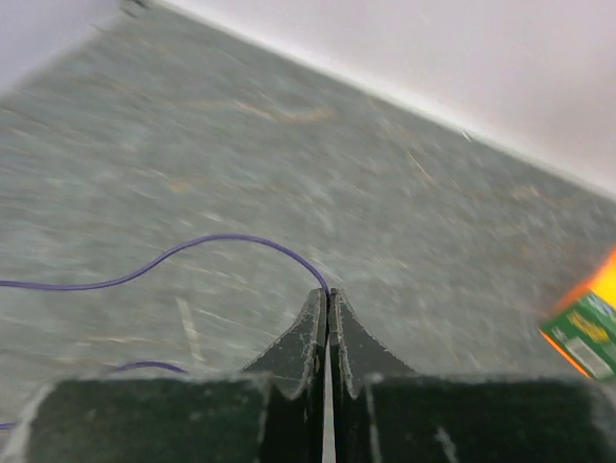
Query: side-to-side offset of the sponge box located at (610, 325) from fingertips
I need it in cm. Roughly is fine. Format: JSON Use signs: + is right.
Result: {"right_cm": 23}
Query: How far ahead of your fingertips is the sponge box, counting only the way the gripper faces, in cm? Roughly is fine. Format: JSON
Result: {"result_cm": 8}
